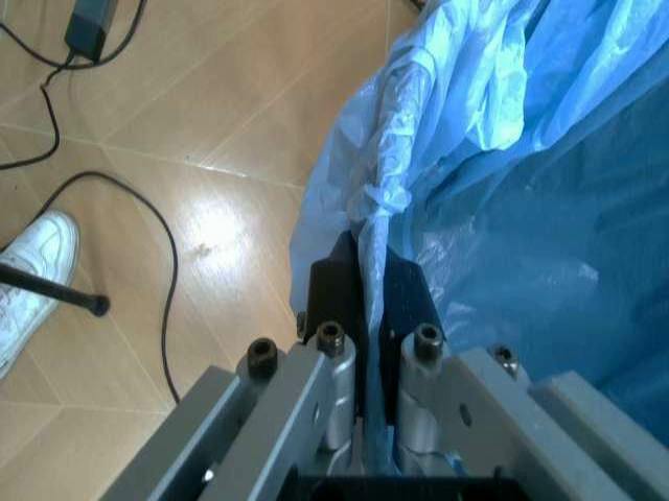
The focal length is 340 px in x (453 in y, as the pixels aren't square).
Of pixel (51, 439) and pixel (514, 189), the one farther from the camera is pixel (51, 439).
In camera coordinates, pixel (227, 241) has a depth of 0.733 metres.
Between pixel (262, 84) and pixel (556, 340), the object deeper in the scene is pixel (262, 84).
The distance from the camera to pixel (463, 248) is 0.246 metres.
